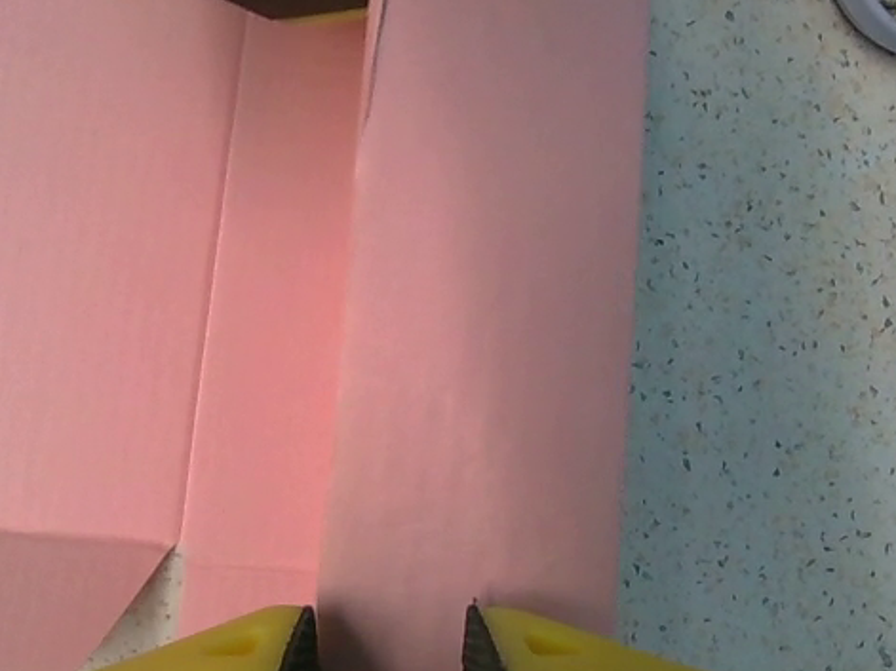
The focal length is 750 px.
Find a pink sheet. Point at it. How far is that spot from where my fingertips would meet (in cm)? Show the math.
Where the fingertips would meet: pixel (390, 645), depth: about 9.3 cm
Pink sheet: pixel (497, 189), depth: about 10.7 cm
Forward = object depth - fingertip depth = 10.7 - 9.3 = 1.4 cm
Right of the fingertips: about 1.6 cm
Down from the fingertips: about -6.0 cm
Distance = sqrt(forward^2 + right^2 + down^2) = sqrt(1.4^2 + 1.6^2 + (-6.0)^2) = 6.4 cm
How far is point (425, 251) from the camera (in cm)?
10.5
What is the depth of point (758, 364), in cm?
22.2
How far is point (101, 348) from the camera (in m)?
0.170
